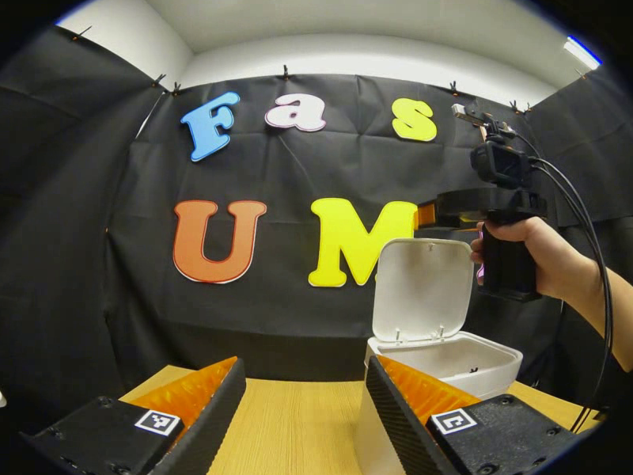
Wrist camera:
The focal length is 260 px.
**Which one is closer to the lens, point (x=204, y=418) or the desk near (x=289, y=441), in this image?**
Point (x=204, y=418)

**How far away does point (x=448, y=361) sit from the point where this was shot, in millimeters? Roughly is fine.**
363 millimeters

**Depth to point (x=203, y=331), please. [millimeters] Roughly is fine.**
621 millimeters

